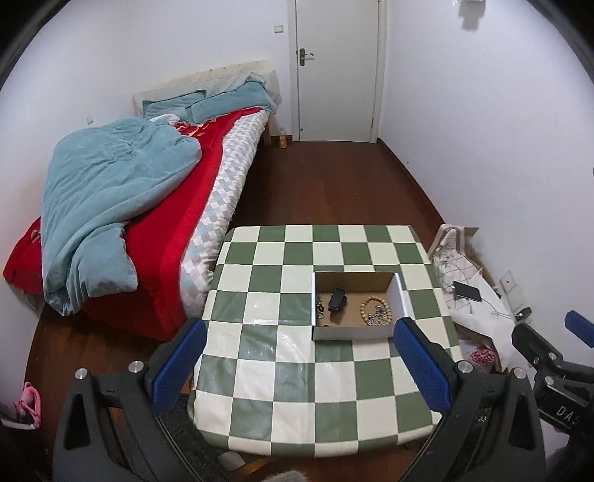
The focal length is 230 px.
(1) Camera distance of the spot at pixel [317, 202]?
A. 3 feet
B. 5 feet
Solution: B
(2) How much more distant from the viewpoint is the spot at pixel [293, 157] than the spot at pixel [243, 273]?
A. 8 feet
B. 5 feet
Solution: B
(3) What's the camera's distance to the spot at pixel [476, 153]?
A. 6 feet
B. 3 feet
C. 28 feet
D. 13 feet
Solution: B
(4) which is deeper the spot at pixel [417, 91] or the spot at pixel [314, 372]
A. the spot at pixel [314, 372]
B. the spot at pixel [417, 91]
Solution: B
